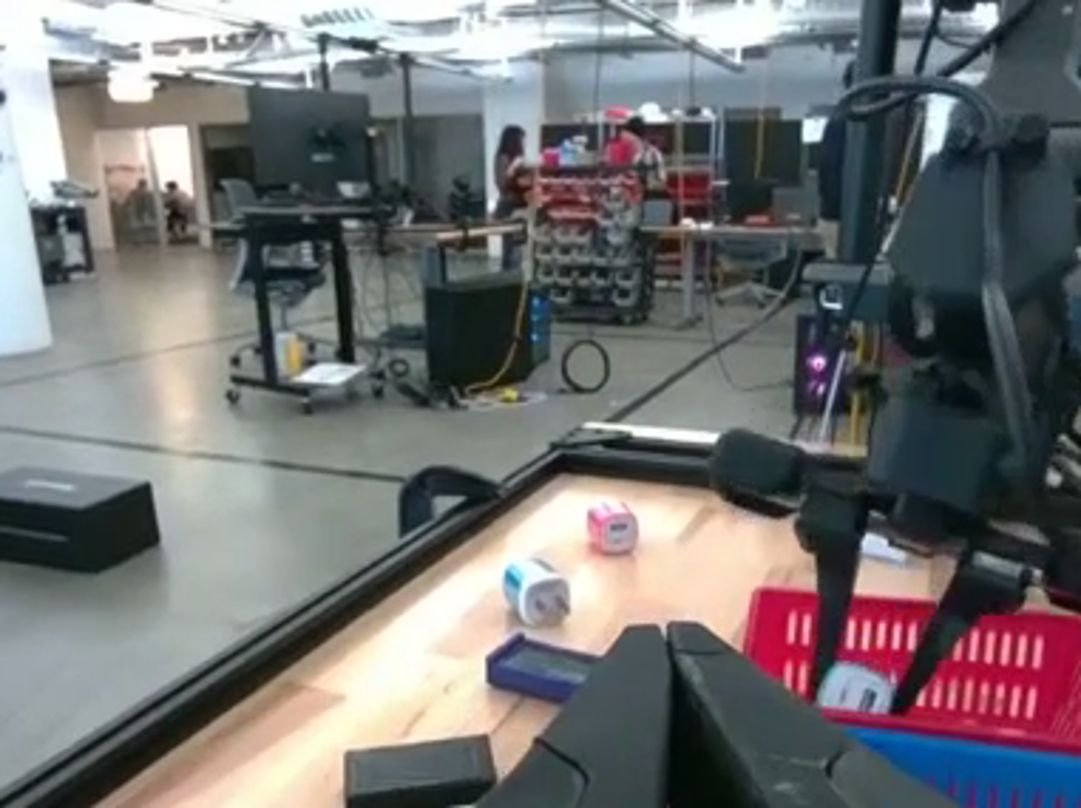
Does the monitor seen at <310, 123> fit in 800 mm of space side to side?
yes

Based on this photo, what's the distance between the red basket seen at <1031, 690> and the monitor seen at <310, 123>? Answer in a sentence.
Measured in 3D, the distance from the red basket seen at <1031, 690> to the monitor seen at <310, 123> is 3.857 m.

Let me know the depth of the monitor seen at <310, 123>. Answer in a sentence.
The monitor seen at <310, 123> is at a depth of 3.685 m.

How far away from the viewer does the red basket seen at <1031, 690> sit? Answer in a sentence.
Relative to the camera, the red basket seen at <1031, 690> sits at a depth of 0.429 m.

